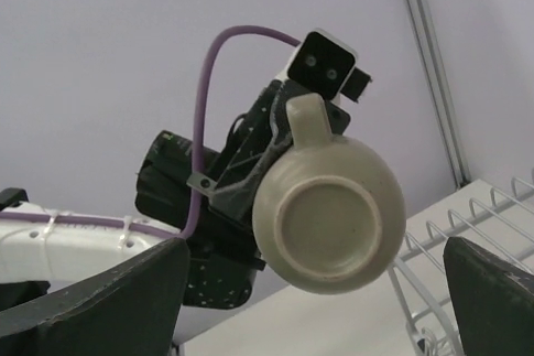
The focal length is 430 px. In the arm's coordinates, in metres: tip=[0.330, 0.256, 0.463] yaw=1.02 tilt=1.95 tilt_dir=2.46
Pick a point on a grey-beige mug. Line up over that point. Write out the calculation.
Grey-beige mug: pixel (328, 203)
Going straight down, the gripper lands: below the image
Offset right in the image ≈ 0.005 m
Offset up in the image ≈ 0.020 m
Image right, in the arm's axes = (cos(yaw), sin(yaw)) = (cos(1.02), sin(1.02)) = (0.523, 0.852)
Image up, in the arm's axes = (-sin(yaw), cos(yaw)) = (-0.852, 0.523)
Move = offset right × image right + offset up × image up = 0.005 × (0.523, 0.852) + 0.020 × (-0.852, 0.523) = (-0.014, 0.015) m
New position = tip + move = (0.330, 0.256) + (-0.014, 0.015) = (0.316, 0.271) m
Distance to move = √((-0.014)² + 0.015²) = 0.021 m
Lined up already (within 0.02 m)? 0.021 ≥ 0.02, so no
